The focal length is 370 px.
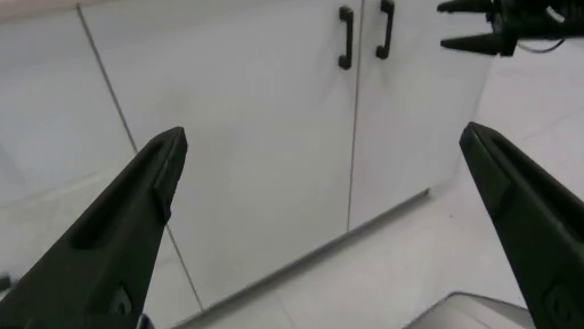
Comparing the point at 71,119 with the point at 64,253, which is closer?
the point at 64,253

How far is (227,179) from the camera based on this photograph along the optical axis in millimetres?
656

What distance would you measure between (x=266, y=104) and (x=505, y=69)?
5.055 ft

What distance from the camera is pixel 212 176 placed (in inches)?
24.97

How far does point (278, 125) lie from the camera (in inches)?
25.50

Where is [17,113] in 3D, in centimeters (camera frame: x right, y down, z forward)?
(-32.2, -6.0, 43.7)

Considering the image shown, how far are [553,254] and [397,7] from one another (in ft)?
2.10

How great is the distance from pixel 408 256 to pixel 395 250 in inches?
1.54

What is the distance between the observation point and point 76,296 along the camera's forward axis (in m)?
0.07

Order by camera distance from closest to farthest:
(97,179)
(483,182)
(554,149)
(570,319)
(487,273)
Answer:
1. (570,319)
2. (483,182)
3. (97,179)
4. (487,273)
5. (554,149)

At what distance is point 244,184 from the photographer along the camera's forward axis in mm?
682

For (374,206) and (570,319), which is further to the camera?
(374,206)

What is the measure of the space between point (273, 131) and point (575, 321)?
1.929 feet

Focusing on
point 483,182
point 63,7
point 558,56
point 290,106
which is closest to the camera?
point 483,182

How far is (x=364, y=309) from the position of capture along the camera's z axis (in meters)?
0.92

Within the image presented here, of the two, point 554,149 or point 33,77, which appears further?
point 554,149

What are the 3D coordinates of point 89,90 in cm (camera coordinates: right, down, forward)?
(-25.2, -9.1, 46.2)

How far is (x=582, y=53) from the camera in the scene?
1796 mm

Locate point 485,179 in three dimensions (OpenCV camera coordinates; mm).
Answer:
(58, 5, 111)

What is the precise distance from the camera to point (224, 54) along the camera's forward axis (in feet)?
1.72

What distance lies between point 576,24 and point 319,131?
0.41 metres

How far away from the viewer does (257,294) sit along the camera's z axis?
3.129 feet

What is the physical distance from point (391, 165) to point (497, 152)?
81.2cm
